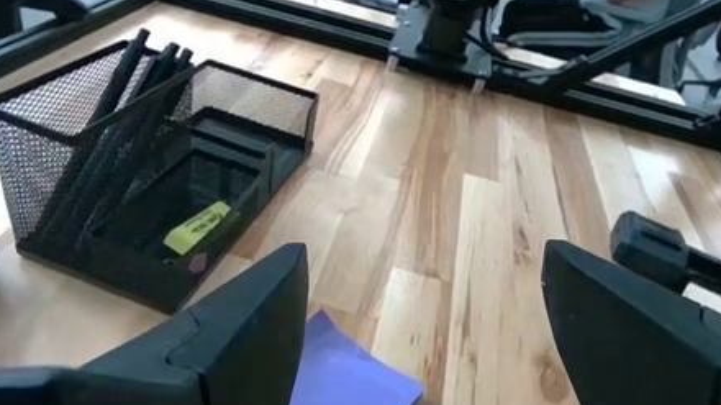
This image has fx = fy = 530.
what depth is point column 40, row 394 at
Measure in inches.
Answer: 1.4 inches
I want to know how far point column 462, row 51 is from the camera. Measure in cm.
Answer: 63.7 centimetres
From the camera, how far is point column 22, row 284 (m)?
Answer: 0.309 metres
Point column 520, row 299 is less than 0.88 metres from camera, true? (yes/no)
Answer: Yes
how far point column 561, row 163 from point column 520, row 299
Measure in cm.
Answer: 21.4 centimetres
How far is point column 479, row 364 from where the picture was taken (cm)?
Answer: 32.3 centimetres
